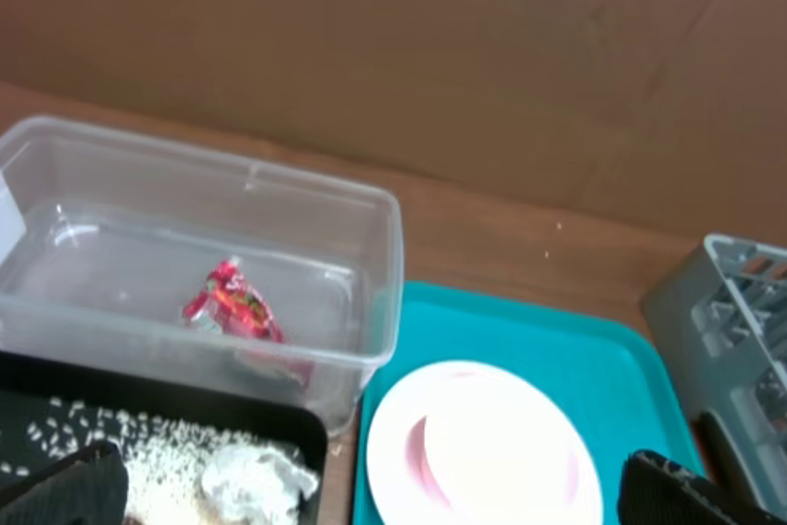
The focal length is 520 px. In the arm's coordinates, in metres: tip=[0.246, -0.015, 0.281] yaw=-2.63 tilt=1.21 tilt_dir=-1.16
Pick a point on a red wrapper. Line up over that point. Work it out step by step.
Red wrapper: at (226, 309)
Going straight down, the gripper lands: below the picture
Error right in the picture: about -0.061 m
Error up in the picture: about 0.237 m
Picture right, in the arm's axes = (cos(yaw), sin(yaw)) = (cos(-2.63), sin(-2.63)) = (-0.872, -0.490)
Picture up, in the arm's axes = (-sin(yaw), cos(yaw)) = (0.490, -0.872)
Move = error right * picture right + error up * picture up = -0.061 * (-0.872, -0.490) + 0.237 * (0.490, -0.872) = (0.169, -0.177) m
New position = tip + move = (0.246, -0.015) + (0.169, -0.177) = (0.415, -0.192) m
Length of the move = sqrt(0.169^2 + (-0.177)^2) = 0.245 m
Lined up already (within 0.02 m)? 0.245 >= 0.02, so no
